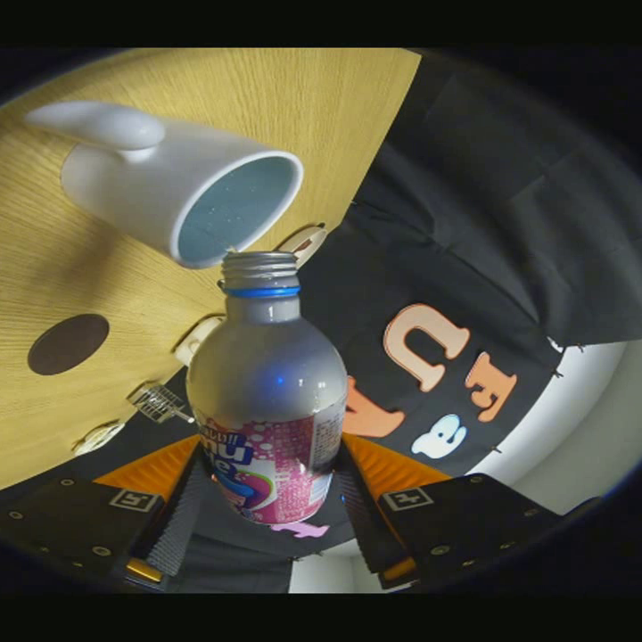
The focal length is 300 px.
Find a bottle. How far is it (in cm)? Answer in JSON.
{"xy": [267, 384], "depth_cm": 9.2}
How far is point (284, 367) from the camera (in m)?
0.094
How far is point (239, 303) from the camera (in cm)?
10.2
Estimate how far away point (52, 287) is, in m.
0.214
